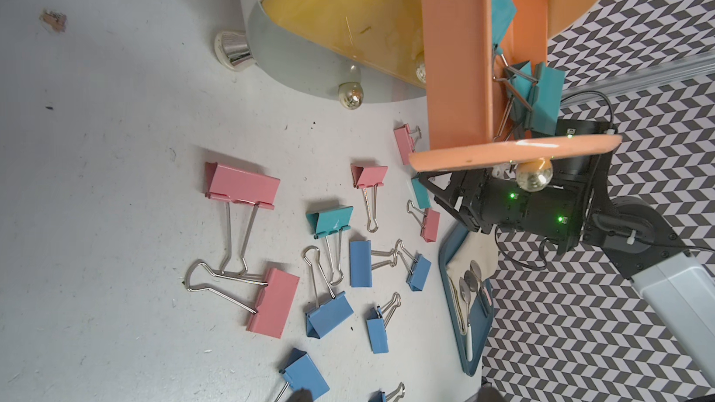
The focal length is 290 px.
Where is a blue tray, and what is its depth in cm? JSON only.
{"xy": [483, 314], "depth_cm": 74.9}
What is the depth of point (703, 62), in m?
0.645
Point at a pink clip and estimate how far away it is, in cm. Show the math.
Location: (235, 185)
Edge pixels: (236, 202), (243, 170)
Size in the image = sqrt((243 - 236)**2 + (202 - 170)**2) = 33 px
True size ~ 2.5 cm
Depth = focal length * true size / size in the image = 290 * 2.5 / 33 = 22.0 cm
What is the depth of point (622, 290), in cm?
67.9
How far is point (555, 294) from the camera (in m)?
0.755
